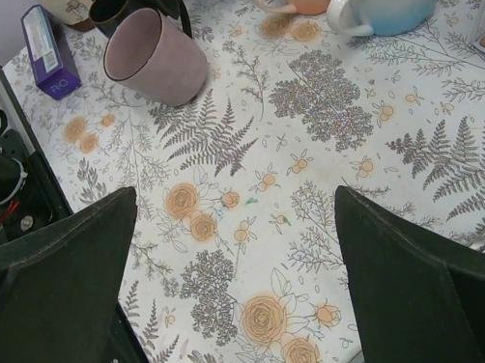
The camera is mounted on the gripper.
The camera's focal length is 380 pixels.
With col = 1 - int(2 * x / width), which index would the pink mug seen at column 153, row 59 get, column 0 or column 1?
column 1

Swinging the camera right or left: which one points it more at the pink mug?
left

